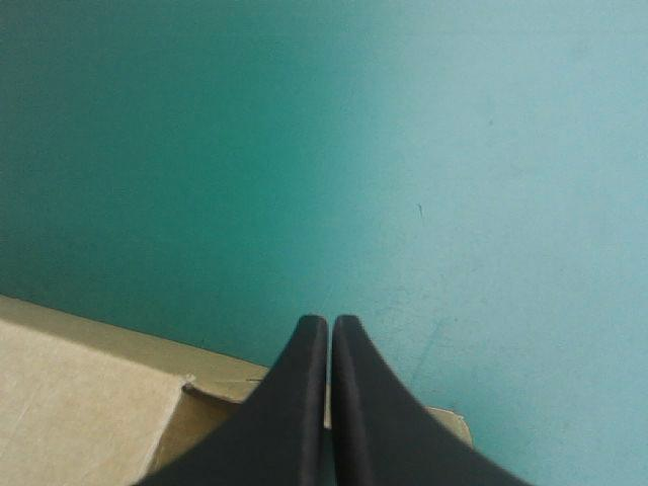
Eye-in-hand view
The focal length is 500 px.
quick q: the surface at <310, 359> farther from cam than the surface at <453, 157>? True or false?
False.
quick q: the surface at <72, 305> farther from cam than the surface at <623, 278>? True or false?
True.
quick q: the surface at <475, 307> farther from cam than the surface at <337, 160>? True or false?
False.
How far back from the lens is the surface at <454, 190>? In millimeters, please. Reply in plain English.
I'd estimate 385mm.
Measure the straight-line distance from the surface at <623, 278> to the surface at <337, 160>. In millimeters, please. Reply in plain English.
Approximately 223mm.
